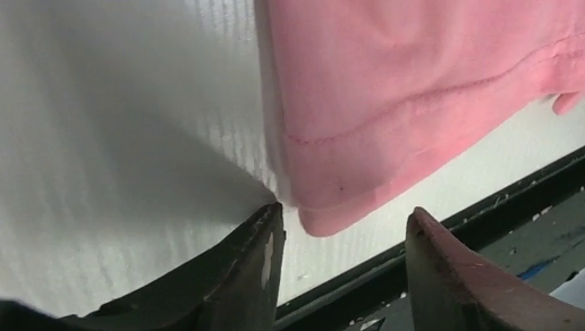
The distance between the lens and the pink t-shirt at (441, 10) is 13.6 cm.
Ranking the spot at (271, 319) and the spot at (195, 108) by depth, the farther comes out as the spot at (271, 319).
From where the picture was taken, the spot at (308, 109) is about 13.1 cm away.
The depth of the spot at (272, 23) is 11.3 cm.
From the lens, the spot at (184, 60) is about 10.8 cm away.
